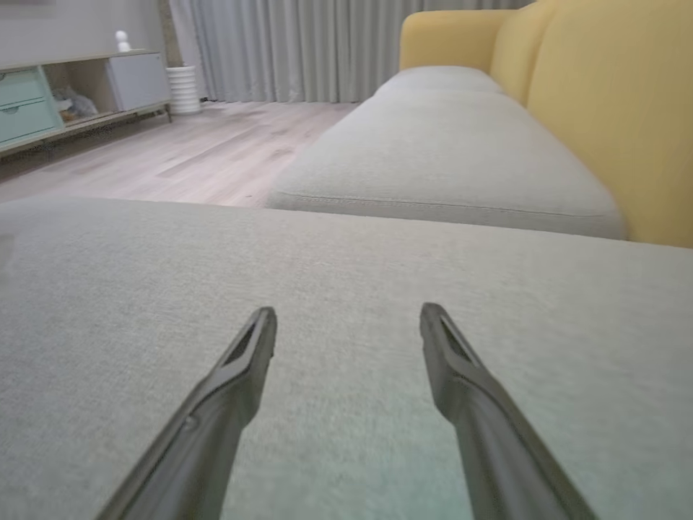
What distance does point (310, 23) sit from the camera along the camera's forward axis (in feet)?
11.166

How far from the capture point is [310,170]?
61.1 cm

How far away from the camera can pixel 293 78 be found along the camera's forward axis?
366.6 cm

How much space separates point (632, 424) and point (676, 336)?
0.295ft

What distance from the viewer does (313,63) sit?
3.562 meters

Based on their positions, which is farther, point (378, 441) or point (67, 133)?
point (67, 133)

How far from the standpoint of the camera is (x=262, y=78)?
3.729m

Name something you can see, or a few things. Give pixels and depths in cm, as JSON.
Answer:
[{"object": "cushion", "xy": [343, 253], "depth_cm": 30.1}, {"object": "low TV cabinet", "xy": [32, 89], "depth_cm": 188.4}]

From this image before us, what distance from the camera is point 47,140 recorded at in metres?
2.326

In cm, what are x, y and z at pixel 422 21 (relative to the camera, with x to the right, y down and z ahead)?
(50.6, -158.6, 246.8)

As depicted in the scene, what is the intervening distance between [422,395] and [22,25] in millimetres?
3158

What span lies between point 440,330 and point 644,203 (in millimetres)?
584

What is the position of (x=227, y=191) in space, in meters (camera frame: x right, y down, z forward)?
(-0.524, -0.301, 1.582)

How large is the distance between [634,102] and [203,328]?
0.732 meters

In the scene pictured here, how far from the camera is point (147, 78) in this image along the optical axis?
2.646m

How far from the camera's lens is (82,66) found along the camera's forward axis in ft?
7.712

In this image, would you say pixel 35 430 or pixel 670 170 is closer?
pixel 35 430

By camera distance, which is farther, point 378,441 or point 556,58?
point 556,58
